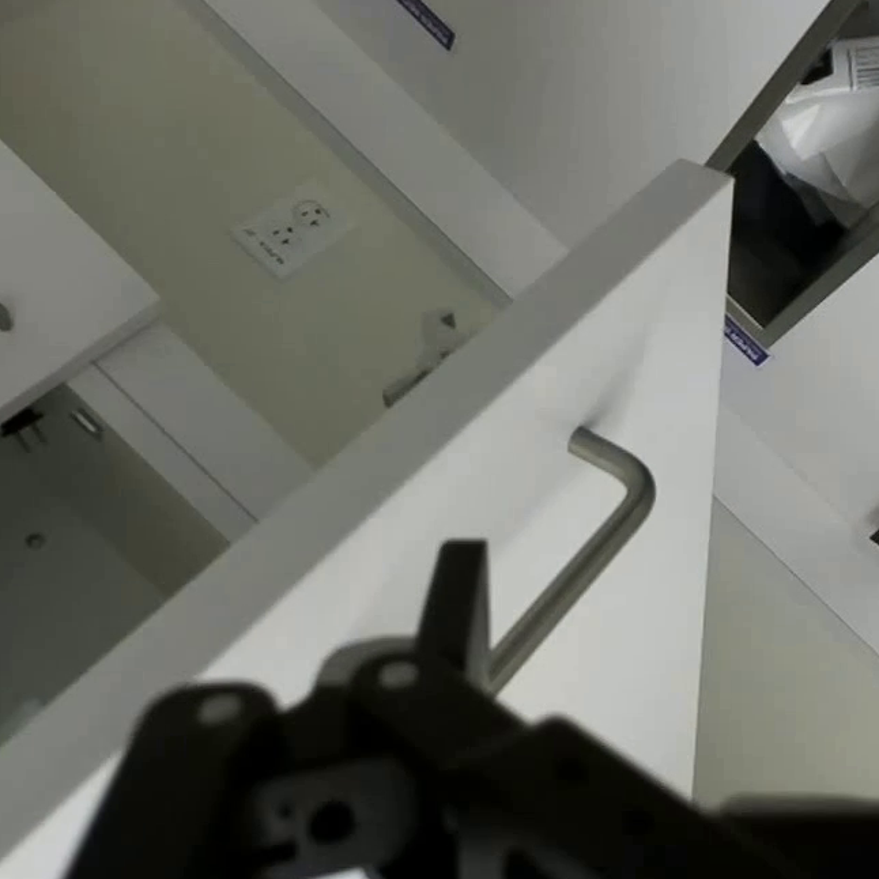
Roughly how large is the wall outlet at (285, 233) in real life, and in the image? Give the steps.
True span ≈ 10.7 cm
Opposite edges: (253, 256), (333, 200)
Apparent span = √((333 − 253)² + (256 − 200)²) = 98 px
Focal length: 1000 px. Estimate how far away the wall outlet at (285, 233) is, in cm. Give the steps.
Depth = focal length × true span / apparent span = 1000 × 10.7 / 98 = 109.2 cm
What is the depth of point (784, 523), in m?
1.095
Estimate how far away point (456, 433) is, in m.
0.207
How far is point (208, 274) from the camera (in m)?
0.999
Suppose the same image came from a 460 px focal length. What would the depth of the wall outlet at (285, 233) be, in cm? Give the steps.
Depth = focal length × true span / apparent span = 460 × 10.7 / 98 = 50.2 cm
